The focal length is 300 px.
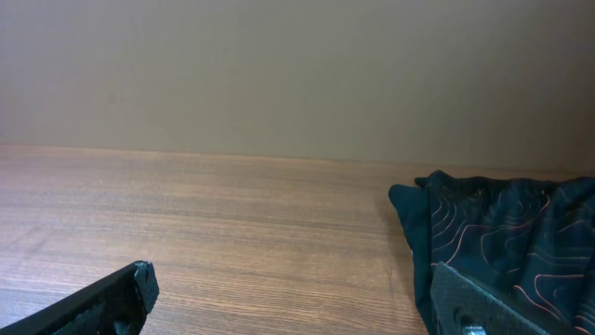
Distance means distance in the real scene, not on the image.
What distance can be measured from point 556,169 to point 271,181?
0.557 m

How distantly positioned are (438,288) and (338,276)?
0.859 feet

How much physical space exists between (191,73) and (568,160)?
74.4cm

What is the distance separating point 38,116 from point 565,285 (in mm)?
945

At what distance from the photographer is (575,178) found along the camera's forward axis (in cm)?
56.8

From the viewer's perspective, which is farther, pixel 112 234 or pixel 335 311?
pixel 112 234

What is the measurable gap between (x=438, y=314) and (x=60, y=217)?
20.62 inches

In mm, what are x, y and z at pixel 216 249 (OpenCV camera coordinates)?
(-99, 105, 380)

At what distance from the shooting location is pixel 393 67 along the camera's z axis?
0.532 m

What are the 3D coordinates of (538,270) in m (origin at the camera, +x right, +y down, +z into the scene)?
(0.261, 0.111, 0.319)

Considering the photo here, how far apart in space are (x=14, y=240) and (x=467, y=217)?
60.0 centimetres

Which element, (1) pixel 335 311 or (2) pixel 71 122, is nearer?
(1) pixel 335 311

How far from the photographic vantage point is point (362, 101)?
56.7cm

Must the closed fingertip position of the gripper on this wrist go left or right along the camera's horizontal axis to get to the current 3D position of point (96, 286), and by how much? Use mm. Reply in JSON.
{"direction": "left", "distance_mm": 48}

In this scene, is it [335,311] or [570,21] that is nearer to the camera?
[335,311]

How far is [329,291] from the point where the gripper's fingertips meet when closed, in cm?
25.0

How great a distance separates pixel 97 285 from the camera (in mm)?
72

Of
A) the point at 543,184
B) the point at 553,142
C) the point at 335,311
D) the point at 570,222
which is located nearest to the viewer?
the point at 335,311

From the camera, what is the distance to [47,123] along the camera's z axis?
0.667 meters

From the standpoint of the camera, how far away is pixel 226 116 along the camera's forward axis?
610mm

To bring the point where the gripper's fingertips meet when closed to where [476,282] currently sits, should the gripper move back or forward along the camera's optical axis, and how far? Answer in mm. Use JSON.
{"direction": "back", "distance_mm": 18}

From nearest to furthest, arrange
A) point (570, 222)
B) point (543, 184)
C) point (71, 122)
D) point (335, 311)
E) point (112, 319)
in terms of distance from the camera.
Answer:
point (112, 319), point (335, 311), point (570, 222), point (543, 184), point (71, 122)

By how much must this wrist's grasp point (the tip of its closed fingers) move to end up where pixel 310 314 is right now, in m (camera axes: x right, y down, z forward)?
(0.015, 0.111, 0.200)

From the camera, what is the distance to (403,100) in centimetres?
55.7

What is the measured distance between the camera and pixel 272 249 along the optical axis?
0.380m

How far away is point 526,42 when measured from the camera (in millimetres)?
492

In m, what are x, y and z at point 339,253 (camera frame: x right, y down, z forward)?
(0.056, 0.108, 0.376)
